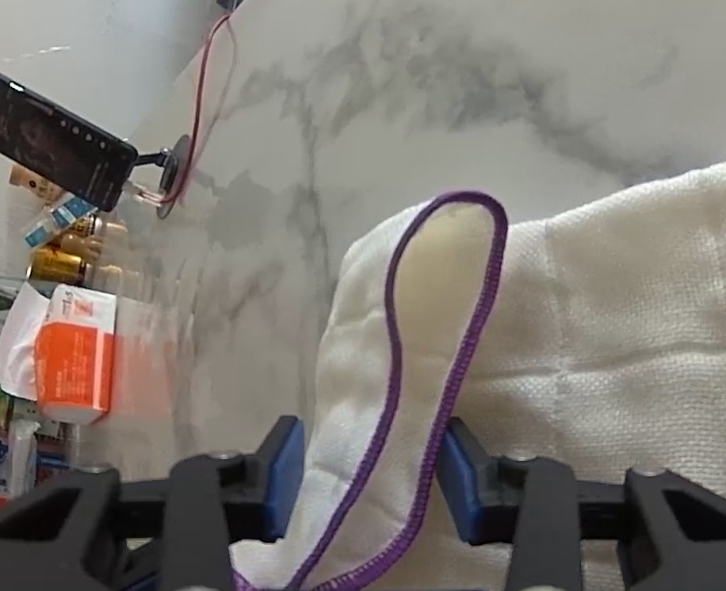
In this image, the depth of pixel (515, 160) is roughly 0.187 meters.
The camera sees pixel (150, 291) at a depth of 0.517 meters.
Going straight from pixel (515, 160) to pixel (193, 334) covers 0.280 meters.
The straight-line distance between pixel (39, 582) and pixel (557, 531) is 0.065 meters.
